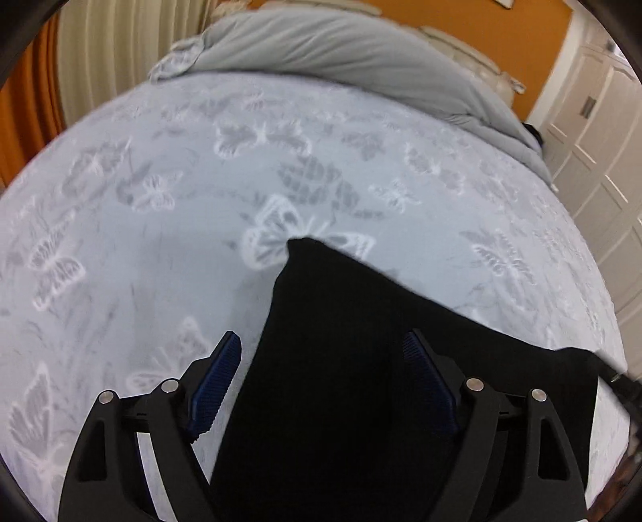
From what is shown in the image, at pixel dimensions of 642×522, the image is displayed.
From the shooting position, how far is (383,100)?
2.042 feet

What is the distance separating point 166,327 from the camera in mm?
145

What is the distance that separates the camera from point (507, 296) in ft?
0.779

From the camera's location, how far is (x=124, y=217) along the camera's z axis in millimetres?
186

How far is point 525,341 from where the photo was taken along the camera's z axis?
205 millimetres

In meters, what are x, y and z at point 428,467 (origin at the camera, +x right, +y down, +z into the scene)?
(0.070, 0.131, 0.115)

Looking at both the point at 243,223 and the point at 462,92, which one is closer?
the point at 243,223

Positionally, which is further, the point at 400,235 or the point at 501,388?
the point at 400,235

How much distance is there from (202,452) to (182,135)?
0.384 meters

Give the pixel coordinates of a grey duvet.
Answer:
(341, 53)

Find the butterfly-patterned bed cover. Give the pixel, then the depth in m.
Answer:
(160, 240), 0.182 m

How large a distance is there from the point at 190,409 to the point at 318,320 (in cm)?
11.2

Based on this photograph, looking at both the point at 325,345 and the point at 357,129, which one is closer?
the point at 325,345

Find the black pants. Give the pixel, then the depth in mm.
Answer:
(360, 361), 156 mm

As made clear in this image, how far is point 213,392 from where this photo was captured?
0.080m

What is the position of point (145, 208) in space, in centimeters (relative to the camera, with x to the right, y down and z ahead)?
(-17.7, -6.2, 19.8)

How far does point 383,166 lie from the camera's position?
1.083 ft

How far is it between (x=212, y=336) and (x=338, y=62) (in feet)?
2.589

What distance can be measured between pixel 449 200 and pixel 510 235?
0.436 feet

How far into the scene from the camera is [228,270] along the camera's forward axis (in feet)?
0.600
